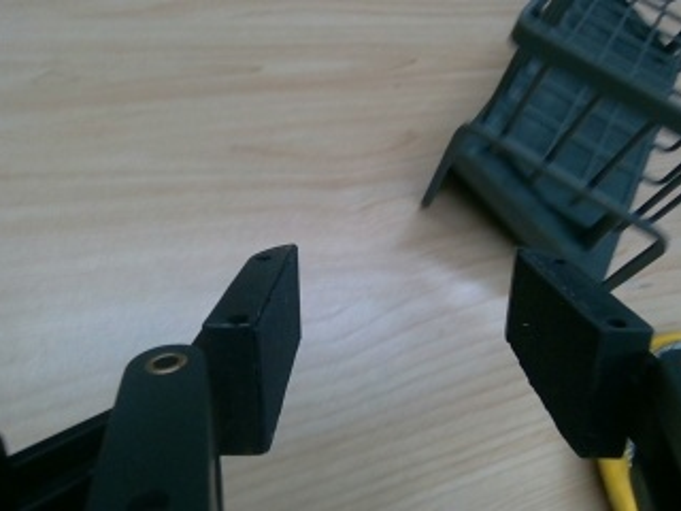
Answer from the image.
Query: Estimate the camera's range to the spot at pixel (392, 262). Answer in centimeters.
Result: 21.3 cm
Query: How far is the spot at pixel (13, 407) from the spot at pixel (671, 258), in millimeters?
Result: 306 mm
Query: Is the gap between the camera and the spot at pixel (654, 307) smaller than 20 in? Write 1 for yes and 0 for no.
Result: 1
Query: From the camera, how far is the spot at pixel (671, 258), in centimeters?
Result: 24.1 cm
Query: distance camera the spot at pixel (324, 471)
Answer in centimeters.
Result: 16.5 cm
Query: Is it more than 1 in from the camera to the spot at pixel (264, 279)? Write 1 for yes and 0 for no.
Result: 1
